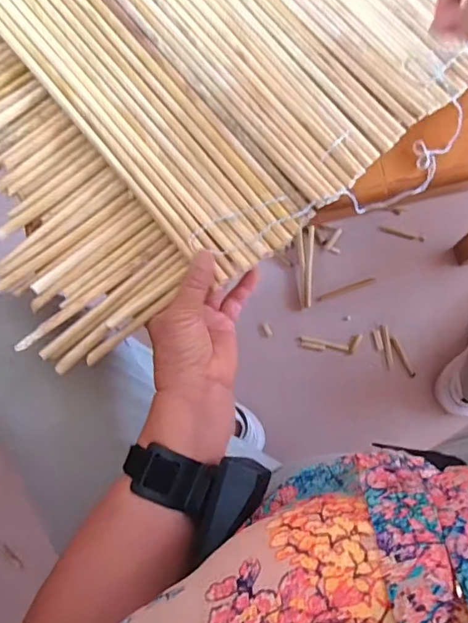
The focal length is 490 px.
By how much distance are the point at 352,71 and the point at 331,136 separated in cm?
6.4

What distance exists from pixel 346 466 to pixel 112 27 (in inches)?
16.58

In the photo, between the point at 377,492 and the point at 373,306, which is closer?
the point at 377,492

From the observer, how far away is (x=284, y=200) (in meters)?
0.41

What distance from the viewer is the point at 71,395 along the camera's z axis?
0.41 meters

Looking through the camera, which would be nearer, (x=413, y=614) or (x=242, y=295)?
(x=413, y=614)

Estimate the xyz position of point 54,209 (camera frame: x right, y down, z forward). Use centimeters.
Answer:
(-15.0, -8.3, 42.5)

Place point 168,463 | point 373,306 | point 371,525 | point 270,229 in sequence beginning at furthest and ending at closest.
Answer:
point 373,306, point 270,229, point 168,463, point 371,525

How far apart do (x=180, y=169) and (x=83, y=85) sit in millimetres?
115

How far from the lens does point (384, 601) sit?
0.672 ft

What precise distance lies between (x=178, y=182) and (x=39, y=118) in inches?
5.54

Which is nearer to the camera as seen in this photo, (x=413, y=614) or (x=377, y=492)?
(x=413, y=614)

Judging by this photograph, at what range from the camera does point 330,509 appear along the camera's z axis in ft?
0.83

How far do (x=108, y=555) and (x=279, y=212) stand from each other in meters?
0.28

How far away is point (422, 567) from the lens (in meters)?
0.21

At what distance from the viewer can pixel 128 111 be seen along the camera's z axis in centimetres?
43.1

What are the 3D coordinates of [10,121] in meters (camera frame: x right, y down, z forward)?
(-0.193, -0.163, 0.447)

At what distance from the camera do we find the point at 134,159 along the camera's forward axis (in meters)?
0.42

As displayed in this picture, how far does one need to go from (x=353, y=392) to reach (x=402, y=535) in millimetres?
631

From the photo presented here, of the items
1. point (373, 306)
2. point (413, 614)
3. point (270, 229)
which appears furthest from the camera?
point (373, 306)

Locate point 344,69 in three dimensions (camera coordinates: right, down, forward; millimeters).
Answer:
(97, -206, 435)

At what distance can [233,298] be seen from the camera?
1.439ft

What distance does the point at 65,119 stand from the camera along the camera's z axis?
441 mm
